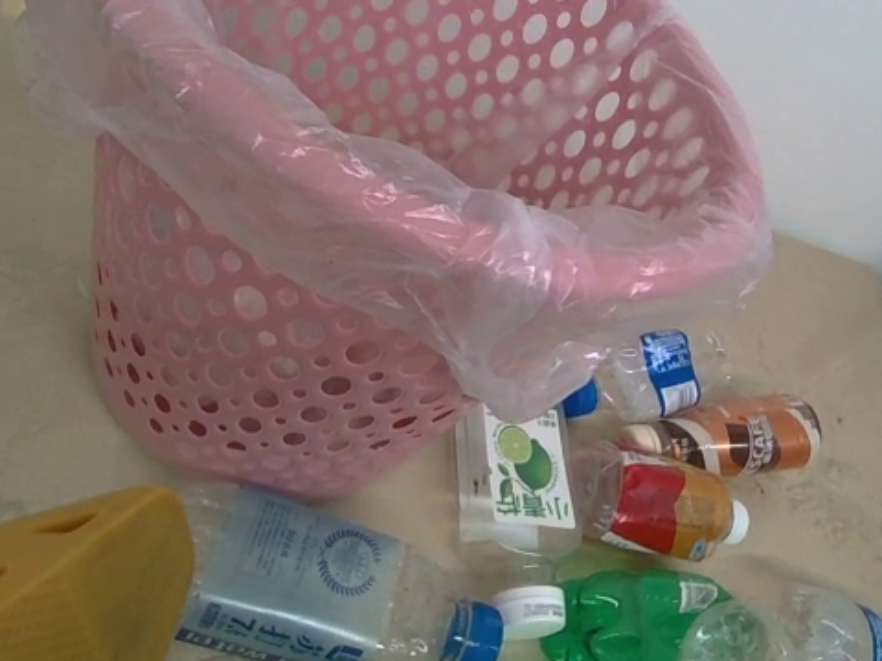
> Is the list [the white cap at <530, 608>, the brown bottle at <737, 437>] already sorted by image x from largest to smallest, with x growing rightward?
no
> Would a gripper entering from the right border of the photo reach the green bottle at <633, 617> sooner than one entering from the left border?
yes
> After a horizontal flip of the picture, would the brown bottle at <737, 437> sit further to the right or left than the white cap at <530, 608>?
left
